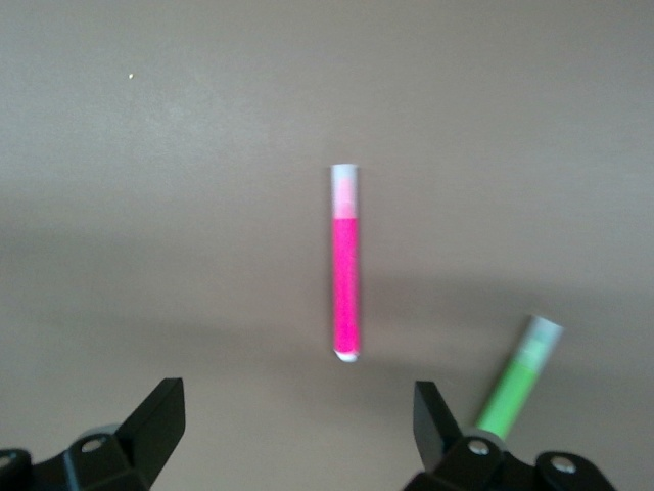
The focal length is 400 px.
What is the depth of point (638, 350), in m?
0.27
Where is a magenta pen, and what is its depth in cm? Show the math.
Position in the image: (344, 272)
Edge pixels: (344, 164), (346, 361)
Size in pixels = √((346 − 344)² + (361 − 164)²) = 197 px
Actual size ≈ 13.2 cm
Distance from the camera = focal length × actual size / size in pixels = 400 × 13.2 / 197 = 26.8 cm
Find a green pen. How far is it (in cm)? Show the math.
Position in the image: (517, 384)
Edge pixels: (489, 431), (548, 321)
Size in pixels = √((548 − 489)² + (431 − 321)²) = 125 px
Actual size ≈ 8.6 cm
Distance from the camera = focal length × actual size / size in pixels = 400 × 8.6 / 125 = 27.5 cm
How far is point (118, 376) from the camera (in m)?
0.30
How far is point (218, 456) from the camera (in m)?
0.30
